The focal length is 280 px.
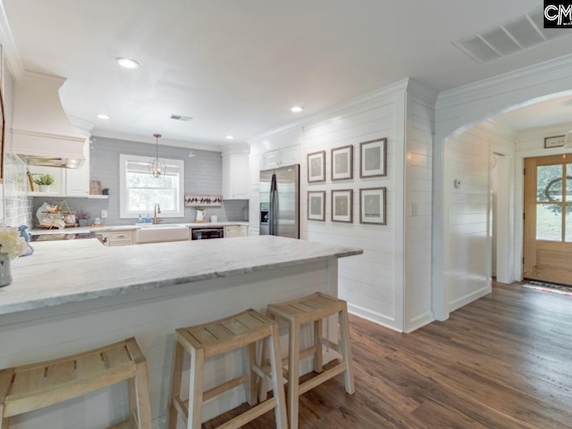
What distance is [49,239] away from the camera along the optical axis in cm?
301

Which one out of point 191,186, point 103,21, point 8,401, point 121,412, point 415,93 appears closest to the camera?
point 8,401

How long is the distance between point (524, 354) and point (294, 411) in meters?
2.26

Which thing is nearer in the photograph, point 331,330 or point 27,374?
point 27,374

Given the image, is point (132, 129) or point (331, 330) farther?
point (132, 129)

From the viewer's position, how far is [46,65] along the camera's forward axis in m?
2.35

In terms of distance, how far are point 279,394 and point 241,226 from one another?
164 inches

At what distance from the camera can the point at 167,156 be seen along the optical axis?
526 cm

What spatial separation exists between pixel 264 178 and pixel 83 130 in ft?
9.22

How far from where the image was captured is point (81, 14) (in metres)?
1.75

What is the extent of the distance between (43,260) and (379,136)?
3088 millimetres

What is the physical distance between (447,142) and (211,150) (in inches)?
167

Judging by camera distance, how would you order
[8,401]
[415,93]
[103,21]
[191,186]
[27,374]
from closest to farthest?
[8,401], [27,374], [103,21], [415,93], [191,186]

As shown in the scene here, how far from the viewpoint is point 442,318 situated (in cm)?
324

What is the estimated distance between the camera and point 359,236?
131 inches

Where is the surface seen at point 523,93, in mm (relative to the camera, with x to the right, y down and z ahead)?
(2150, -1097, 2632)

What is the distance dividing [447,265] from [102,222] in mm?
5149

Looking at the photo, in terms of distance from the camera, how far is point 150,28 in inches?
74.8

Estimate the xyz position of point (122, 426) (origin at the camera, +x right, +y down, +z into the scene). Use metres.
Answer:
(-0.73, 0.94, 1.22)

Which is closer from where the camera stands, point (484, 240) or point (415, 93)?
point (415, 93)

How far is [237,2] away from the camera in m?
1.68

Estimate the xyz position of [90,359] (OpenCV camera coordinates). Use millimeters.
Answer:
(-801, 593, 1117)

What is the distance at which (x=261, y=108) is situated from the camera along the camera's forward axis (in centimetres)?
353
